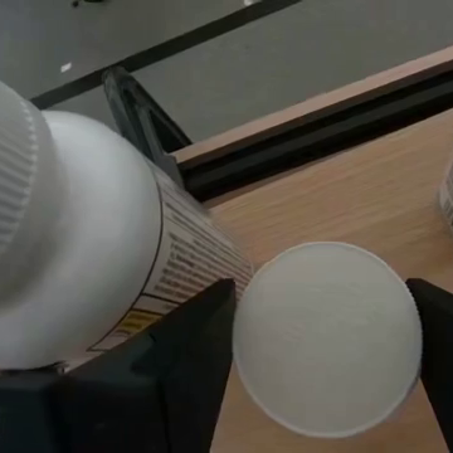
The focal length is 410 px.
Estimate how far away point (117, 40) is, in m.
1.462
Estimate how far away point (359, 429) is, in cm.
8.9
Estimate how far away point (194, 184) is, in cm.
23.0
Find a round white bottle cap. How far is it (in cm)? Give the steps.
Location: (326, 339)
Edge pixels: (233, 339), (422, 339)
Size in pixels = 422 - 233 = 189 px
Real size ≈ 4.3 cm
Depth = focal length · real size / size in pixels = 410 · 4.3 / 189 = 9.3 cm
